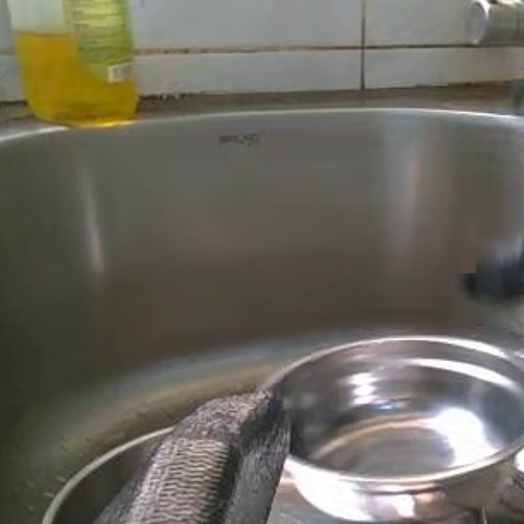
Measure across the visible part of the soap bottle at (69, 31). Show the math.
True span ≈ 7.0 cm
Edge pixels: (16, 40), (130, 21)
Span in pixels = √((130 − 16)² + (40 − 21)²) = 116 px
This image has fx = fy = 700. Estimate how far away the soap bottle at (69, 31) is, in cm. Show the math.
Distance = focal length × true span ÷ span in pixels = 700 × 7.0 ÷ 116 = 42.2 cm
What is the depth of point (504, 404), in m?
0.373
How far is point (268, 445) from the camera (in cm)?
9.2
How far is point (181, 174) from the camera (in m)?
0.490
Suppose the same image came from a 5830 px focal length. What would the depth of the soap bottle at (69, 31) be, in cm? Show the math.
Distance = focal length × true span ÷ span in pixels = 5830 × 7.0 ÷ 116 = 351.8 cm
